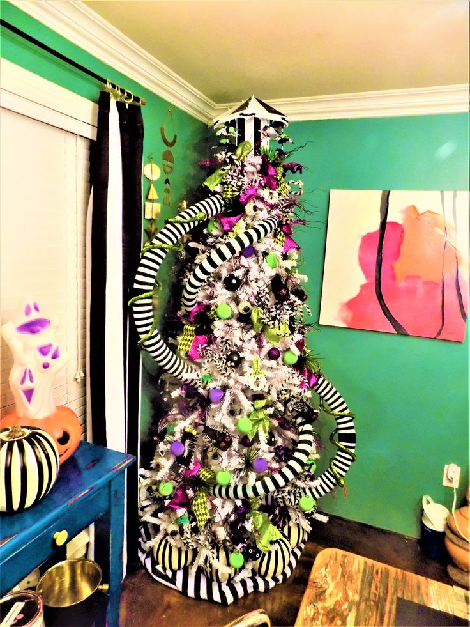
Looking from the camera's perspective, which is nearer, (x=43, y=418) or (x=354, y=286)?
(x=43, y=418)

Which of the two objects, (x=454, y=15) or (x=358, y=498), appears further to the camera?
(x=358, y=498)

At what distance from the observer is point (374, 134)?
2.21m

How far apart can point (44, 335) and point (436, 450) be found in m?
2.10

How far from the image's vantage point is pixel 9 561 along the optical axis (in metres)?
1.02

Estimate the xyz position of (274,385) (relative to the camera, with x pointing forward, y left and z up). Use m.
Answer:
(1.89, -0.18, -0.33)

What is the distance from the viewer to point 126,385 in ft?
5.91

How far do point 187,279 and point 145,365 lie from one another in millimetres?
578

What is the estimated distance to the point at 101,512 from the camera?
1354mm

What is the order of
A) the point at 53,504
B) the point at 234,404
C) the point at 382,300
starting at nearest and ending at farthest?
the point at 53,504
the point at 234,404
the point at 382,300

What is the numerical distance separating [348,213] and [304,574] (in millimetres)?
1896

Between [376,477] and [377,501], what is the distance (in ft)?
0.49

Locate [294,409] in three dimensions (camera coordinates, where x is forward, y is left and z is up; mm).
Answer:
(2043, -294, -477)

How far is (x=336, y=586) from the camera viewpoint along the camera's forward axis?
1.10m

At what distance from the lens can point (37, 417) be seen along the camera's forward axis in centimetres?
128

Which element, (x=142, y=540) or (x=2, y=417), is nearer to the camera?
(x=2, y=417)

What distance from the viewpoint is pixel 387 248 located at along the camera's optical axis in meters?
2.23

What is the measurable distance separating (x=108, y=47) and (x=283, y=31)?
69cm

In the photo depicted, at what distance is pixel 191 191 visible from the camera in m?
2.37

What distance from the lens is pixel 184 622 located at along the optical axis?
5.72 feet

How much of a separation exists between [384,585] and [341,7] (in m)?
1.78

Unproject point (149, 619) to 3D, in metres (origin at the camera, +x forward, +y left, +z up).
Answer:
(1.75, 0.36, -1.30)

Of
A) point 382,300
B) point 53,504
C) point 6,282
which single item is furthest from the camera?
point 382,300
